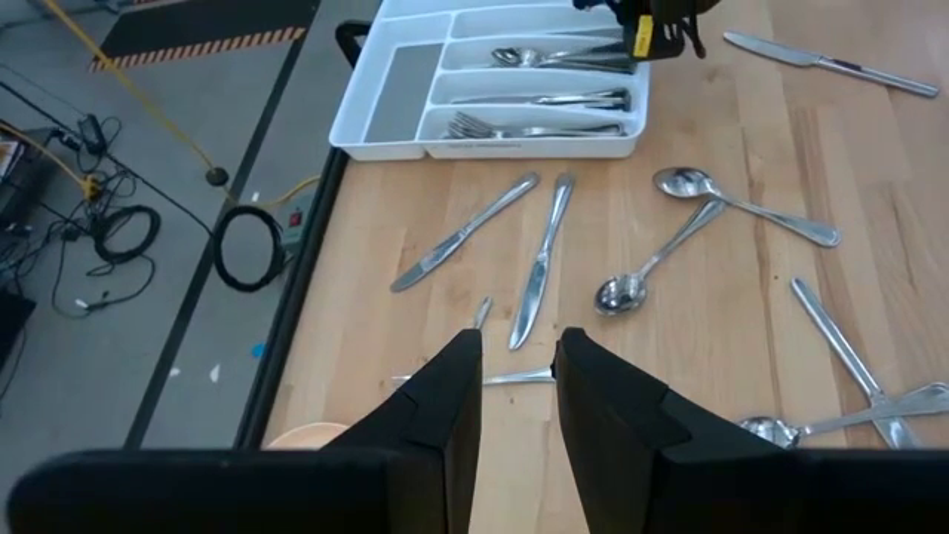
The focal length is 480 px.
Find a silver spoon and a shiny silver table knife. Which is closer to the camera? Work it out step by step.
Silver spoon: at (924, 401), depth: about 36.6 cm
Shiny silver table knife: at (447, 246), depth: about 54.8 cm
Compare the depths: 36.6 < 54.8
Closer: silver spoon
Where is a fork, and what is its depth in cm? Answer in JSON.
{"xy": [466, 126], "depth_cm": 58.2}
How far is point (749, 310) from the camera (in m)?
0.434
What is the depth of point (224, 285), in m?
1.753
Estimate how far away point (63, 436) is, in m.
1.637
